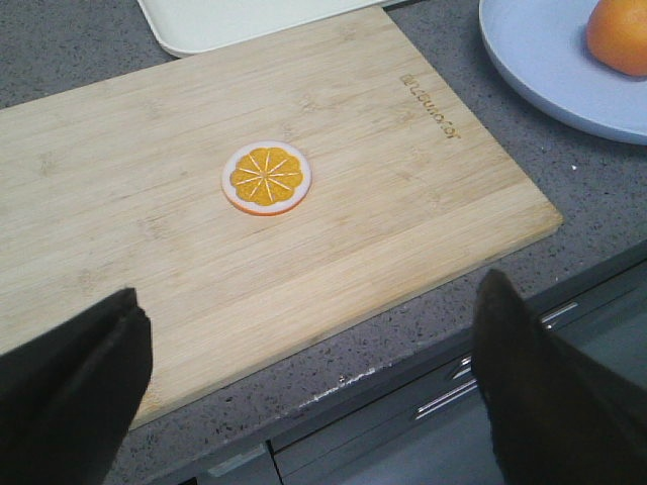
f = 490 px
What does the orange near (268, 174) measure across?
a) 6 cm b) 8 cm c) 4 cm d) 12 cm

a

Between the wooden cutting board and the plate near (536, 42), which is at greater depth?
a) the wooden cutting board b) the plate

b

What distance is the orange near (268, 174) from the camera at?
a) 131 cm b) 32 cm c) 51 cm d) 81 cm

b

